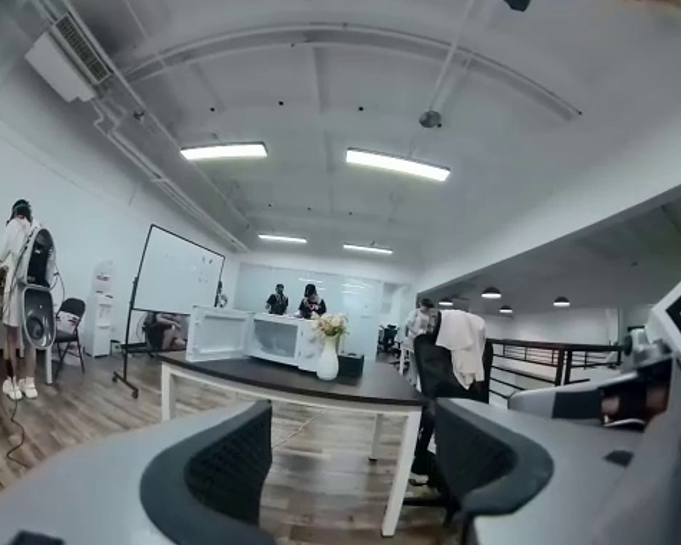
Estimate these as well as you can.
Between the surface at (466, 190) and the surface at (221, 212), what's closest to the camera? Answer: the surface at (466, 190)
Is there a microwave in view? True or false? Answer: true
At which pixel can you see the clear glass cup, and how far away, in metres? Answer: no clear glass cup in view
